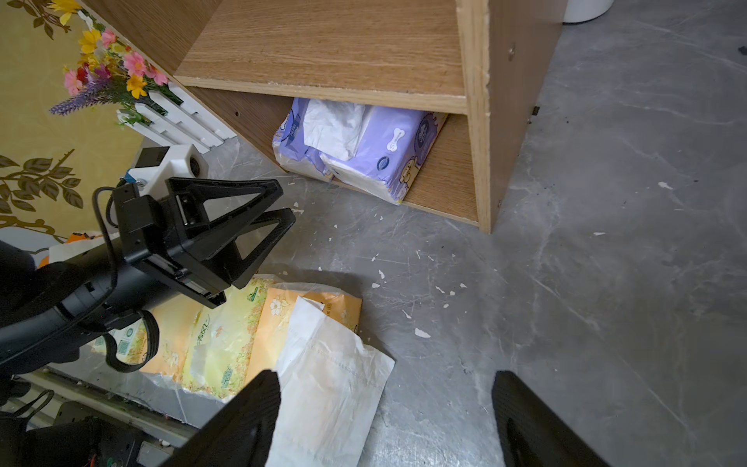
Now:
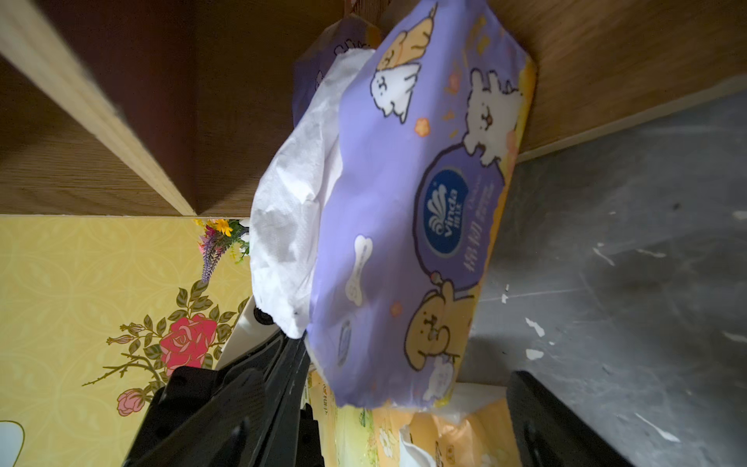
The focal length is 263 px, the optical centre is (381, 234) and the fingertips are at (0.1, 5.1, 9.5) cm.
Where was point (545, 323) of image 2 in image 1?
[386, 273]
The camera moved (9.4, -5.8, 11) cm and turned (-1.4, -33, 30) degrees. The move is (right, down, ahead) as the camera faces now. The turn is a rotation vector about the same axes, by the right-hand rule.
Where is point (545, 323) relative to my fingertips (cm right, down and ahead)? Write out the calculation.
Match in image 1: (386, 273)
Lens distortion: small
With the camera's turn undone = (386, 273) rotated by (1.4, 33, -30) degrees = (574, 219)
Parallax in y = 219 − 323 = -104 px
Pixels from centre = 219 − 234 = -15 px
Depth = (focal length × move down − pixels from centre × move ahead) / parallax = (263 × (-5.8) − (-15) × 11) / (-104) = (-1525.4 − (-165)) / (-104) = -1360.4 / (-104) = 13.1 cm
Right of the camera ≈ 8.2 cm
Down from the camera ≈ 4.2 cm
Offset = (right, down, depth) − fingertips = (8.2, 4.2, 13.1) − (0.1, 5.1, 9.5) = (8.1, -0.9, 3.6) cm
Between the fingers? no
